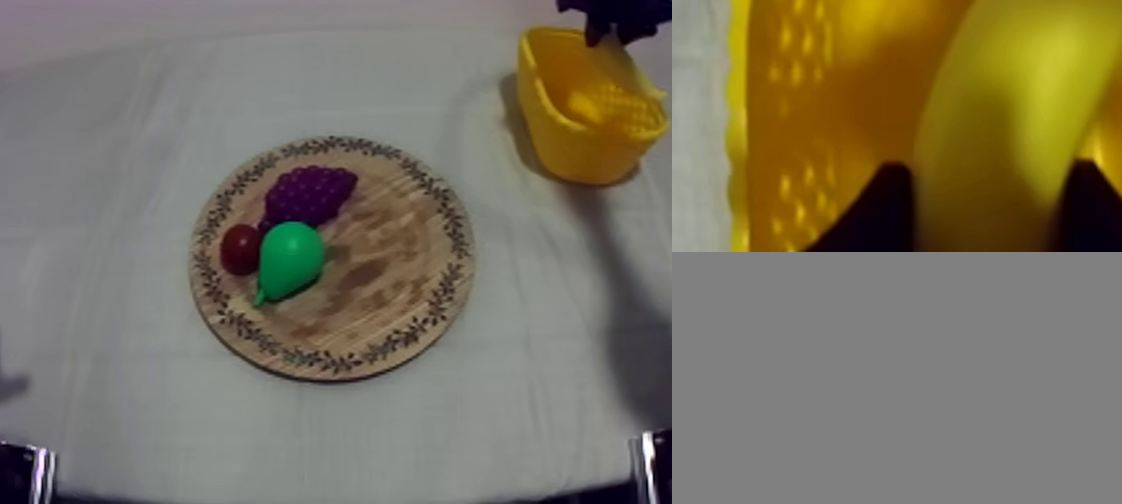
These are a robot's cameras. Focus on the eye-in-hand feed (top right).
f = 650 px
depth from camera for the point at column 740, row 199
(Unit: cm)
About 20.3cm
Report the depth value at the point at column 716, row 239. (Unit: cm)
About 31.3cm
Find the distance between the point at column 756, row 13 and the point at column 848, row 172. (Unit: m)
About 0.105m
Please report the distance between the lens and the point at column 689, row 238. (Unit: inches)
About 12.4in
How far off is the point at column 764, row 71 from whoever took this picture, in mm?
About 217mm
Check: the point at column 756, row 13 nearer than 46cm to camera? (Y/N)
Y
